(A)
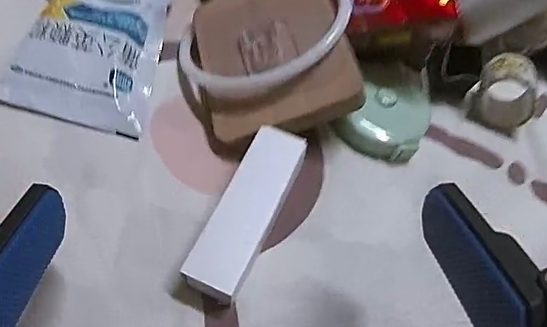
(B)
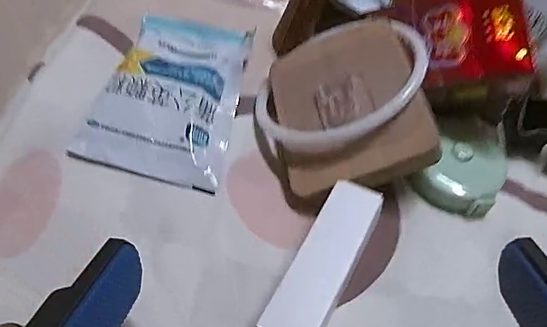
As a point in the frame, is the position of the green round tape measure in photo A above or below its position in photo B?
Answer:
above
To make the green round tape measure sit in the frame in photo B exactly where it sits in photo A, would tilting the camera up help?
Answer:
no
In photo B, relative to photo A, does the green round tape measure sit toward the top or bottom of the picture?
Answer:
bottom
